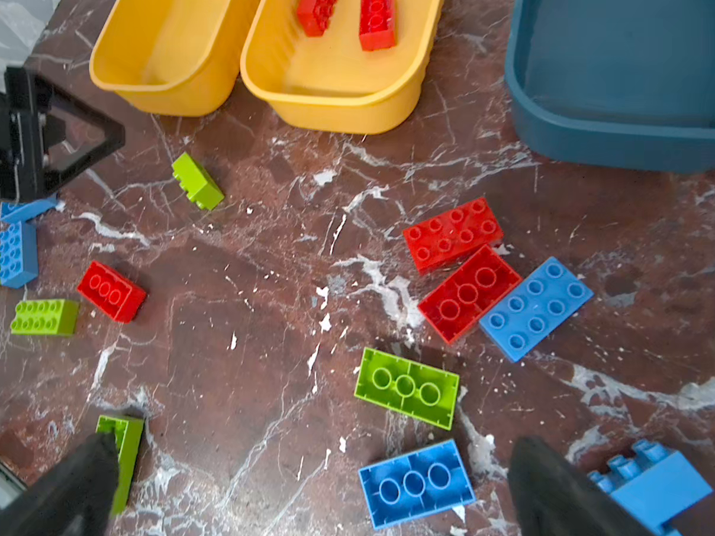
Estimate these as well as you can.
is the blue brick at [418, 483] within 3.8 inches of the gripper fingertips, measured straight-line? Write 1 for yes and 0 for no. 0
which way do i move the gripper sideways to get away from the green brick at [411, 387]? left
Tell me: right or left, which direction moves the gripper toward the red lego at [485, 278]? right
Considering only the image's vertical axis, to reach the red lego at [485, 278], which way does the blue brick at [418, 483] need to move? up
